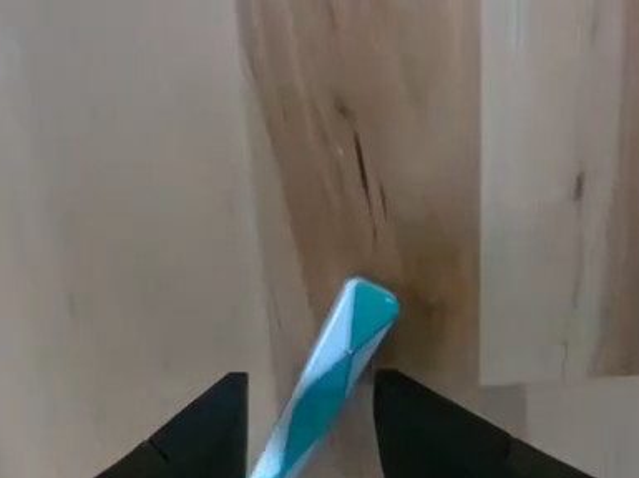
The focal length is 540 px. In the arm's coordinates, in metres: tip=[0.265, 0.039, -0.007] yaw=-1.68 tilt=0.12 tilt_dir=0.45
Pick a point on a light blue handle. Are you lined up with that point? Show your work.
Light blue handle: pixel (341, 339)
Going straight down, the gripper lands at: (318, 397)
Gap right in the picture ≈ 0.004 m
Gap up in the picture ≈ 0.015 m
Picture right, in the arm's axes = (cos(yaw), sin(yaw)) = (cos(-1.68), sin(-1.68)) = (-0.109, -0.994)
Picture up, in the arm's axes = (-sin(yaw), cos(yaw)) = (0.994, -0.109)
Move = gap right * picture right + gap up * picture up = 0.004 * (-0.109, -0.994) + 0.015 * (0.994, -0.109) = (0.014, -0.006) m
Goal = tip + move = (0.265, 0.039) + (0.014, -0.006) = (0.279, 0.033) m
Length of the move = sqrt(0.014^2 + (-0.006)^2) = 0.015 m
Lined up (within 0.02 m)? 0.015 < 0.02, so yes
